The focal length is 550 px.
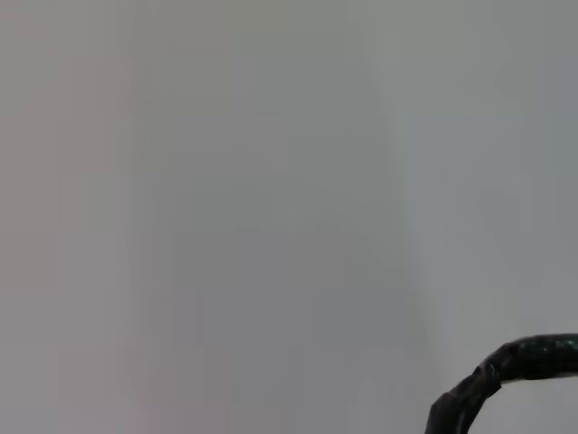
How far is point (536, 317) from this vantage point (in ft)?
1.45

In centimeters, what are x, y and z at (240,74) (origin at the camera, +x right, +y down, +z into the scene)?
(-3.2, -11.0, 41.9)

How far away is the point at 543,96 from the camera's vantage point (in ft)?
1.57

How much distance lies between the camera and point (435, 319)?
0.43 metres

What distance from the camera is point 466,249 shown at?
44.3 cm

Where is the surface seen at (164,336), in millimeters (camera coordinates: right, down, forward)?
(-76, 75, 353)

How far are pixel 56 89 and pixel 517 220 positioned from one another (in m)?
0.37

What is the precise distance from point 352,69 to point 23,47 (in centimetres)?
24.2

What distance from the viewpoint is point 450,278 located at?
0.44m

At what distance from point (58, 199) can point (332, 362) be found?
0.22 metres

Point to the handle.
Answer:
[528, 358]

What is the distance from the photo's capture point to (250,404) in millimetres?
367

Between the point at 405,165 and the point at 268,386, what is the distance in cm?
20.3

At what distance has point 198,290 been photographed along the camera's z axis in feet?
1.21

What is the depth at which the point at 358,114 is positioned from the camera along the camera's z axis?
43.9 cm
